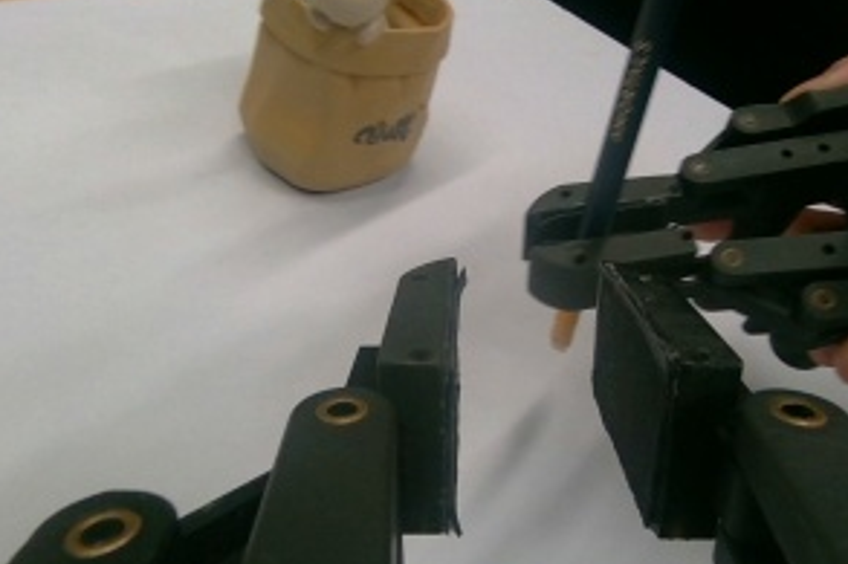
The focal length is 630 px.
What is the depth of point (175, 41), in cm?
32.9
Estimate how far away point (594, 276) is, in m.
0.16
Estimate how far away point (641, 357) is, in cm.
8.4
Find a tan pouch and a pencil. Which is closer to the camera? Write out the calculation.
Tan pouch: pixel (337, 102), depth ~ 25.0 cm
Pencil: pixel (629, 102), depth ~ 14.5 cm
Depths: 14.5 < 25.0
Answer: pencil
